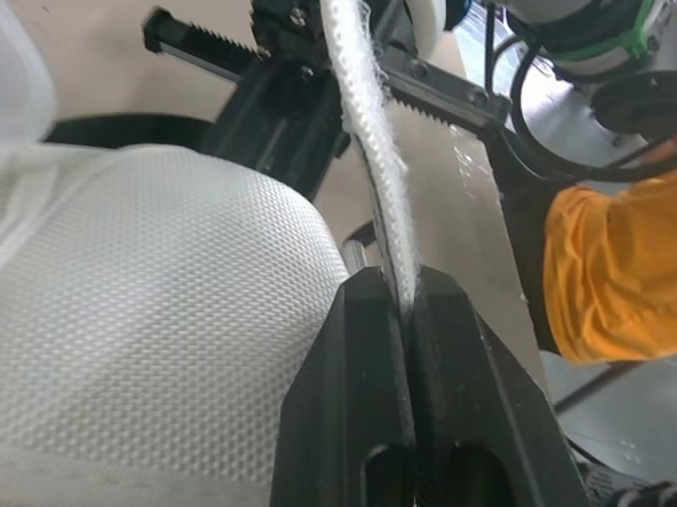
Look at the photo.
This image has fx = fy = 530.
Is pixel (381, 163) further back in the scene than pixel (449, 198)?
No

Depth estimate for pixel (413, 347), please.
Around 70 mm

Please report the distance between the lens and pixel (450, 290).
Around 75 mm

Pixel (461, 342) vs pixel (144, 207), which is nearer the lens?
Pixel (461, 342)

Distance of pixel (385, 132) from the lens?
Around 72 mm

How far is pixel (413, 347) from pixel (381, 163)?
Around 25 mm

